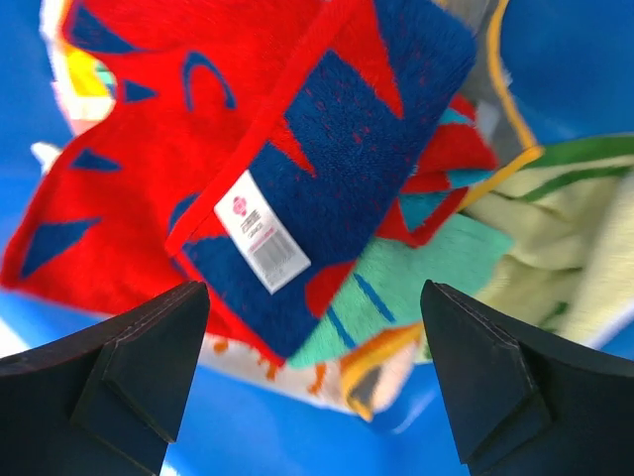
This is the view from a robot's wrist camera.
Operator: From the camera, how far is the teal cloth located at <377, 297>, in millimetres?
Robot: 187mm.
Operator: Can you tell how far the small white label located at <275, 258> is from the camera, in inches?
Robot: 6.8in.
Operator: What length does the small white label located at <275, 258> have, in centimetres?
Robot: 4.8cm.
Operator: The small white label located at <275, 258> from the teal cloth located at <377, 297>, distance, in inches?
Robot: 2.1in.
